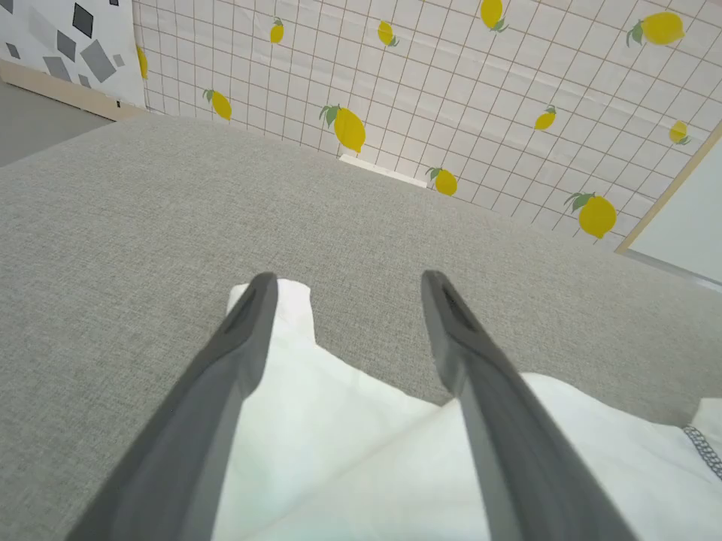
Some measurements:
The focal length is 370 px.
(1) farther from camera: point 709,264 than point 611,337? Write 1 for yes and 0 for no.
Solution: 1
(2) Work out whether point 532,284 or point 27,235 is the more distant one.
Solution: Point 532,284.
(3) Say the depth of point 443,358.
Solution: 93 mm.
